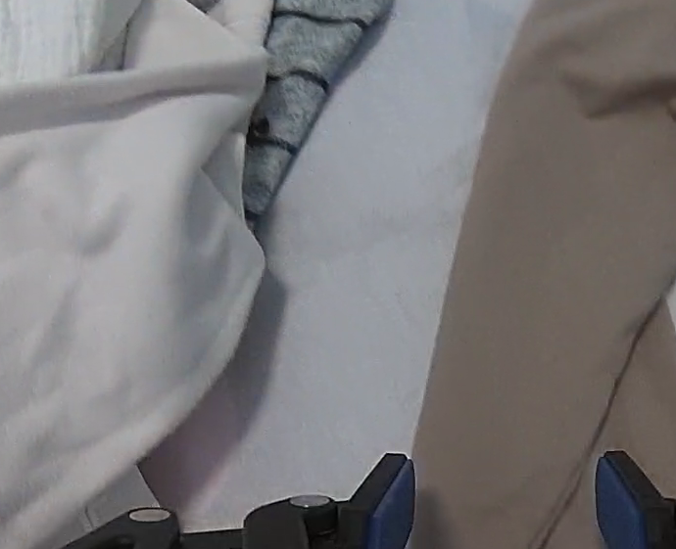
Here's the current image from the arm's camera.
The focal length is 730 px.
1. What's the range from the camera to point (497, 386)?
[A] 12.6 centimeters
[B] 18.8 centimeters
B
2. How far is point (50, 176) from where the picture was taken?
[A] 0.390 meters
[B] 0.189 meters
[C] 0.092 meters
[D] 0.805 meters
B
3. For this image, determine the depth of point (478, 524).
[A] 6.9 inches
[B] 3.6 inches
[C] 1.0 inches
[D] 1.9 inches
A
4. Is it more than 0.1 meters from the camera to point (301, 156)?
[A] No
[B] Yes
B
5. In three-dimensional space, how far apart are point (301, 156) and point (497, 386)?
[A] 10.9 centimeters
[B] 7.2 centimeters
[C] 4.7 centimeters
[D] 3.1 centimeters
A
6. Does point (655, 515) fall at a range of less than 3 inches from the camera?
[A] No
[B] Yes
A
